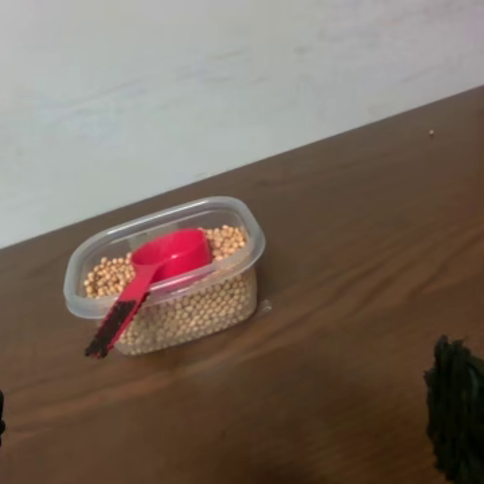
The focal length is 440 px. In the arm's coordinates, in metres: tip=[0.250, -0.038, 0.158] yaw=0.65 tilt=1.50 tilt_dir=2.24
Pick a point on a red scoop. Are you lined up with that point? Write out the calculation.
Red scoop: at (175, 253)
Where the gripper would land if lowered vertically: below the image
Error right in the image ≈ -0.047 m
Error up in the image ≈ 0.224 m
Image right, in the arm's axes = (cos(yaw), sin(yaw)) = (cos(0.65), sin(0.65)) = (0.796, 0.605)
Image up, in the arm's axes = (-sin(yaw), cos(yaw)) = (-0.605, 0.796)
Move = error right × image right + error up × image up = -0.047 × (0.796, 0.605) + 0.224 × (-0.605, 0.796) = (-0.173, 0.150) m
Goal = tip + move = (0.250, -0.038) + (-0.173, 0.150) = (0.077, 0.112) m
Length of the move = √((-0.173)² + 0.150²) = 0.229 m
Lined up (within 0.02 m)? 0.229 ≥ 0.02, so no
